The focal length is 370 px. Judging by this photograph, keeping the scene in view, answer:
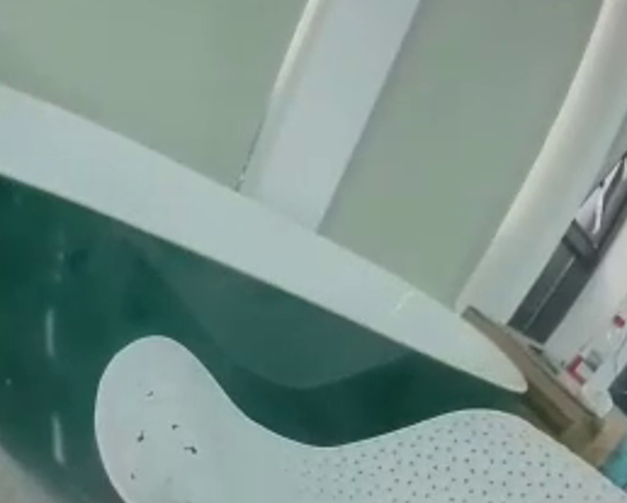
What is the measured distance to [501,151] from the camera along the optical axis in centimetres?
143.7

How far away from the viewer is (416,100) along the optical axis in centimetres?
125.8

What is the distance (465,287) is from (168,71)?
1.328 m

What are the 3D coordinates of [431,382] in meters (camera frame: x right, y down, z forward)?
(0.157, 0.159, 0.455)

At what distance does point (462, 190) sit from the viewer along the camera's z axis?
56.56 inches

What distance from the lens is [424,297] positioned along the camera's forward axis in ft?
3.530

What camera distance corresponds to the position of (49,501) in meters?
0.446

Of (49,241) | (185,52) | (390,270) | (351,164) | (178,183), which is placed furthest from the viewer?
(390,270)

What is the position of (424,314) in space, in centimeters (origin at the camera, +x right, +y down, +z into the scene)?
(30.9, 16.2, 103.0)

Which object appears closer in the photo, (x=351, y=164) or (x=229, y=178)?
(x=229, y=178)

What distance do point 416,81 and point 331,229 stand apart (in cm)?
55.2

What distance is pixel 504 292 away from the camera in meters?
1.441

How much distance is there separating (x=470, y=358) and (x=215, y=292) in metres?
0.766

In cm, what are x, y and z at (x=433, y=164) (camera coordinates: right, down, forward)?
(41.4, -31.2, 135.5)

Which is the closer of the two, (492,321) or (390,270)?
(492,321)

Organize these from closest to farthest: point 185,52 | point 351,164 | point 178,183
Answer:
point 178,183
point 185,52
point 351,164

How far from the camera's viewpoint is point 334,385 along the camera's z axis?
1.208 ft

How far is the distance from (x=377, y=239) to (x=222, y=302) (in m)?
1.135

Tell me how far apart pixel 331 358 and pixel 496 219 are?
1.404 metres

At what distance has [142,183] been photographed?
0.807 metres

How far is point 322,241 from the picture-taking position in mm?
1034

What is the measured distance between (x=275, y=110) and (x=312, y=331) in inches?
33.15

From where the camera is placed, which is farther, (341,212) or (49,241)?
(341,212)
